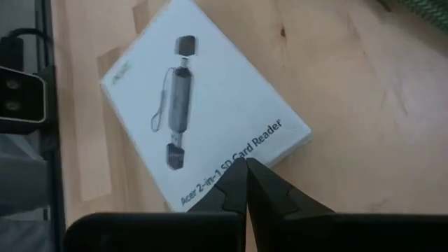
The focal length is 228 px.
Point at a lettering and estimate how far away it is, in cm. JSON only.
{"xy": [262, 136], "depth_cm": 10.8}
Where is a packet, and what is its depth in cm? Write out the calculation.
Position in the image: (203, 105)
Opposite edges: (142, 158), (248, 61)
Apparent size = sqrt((248 - 142)**2 + (158 - 61)**2) = 144 px
True size ~ 8.3 cm
Depth = focal length * true size / apparent size = 228 * 8.3 / 144 = 13.1 cm
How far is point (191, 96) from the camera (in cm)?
12.7
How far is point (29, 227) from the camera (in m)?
0.190
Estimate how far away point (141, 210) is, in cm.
14.7
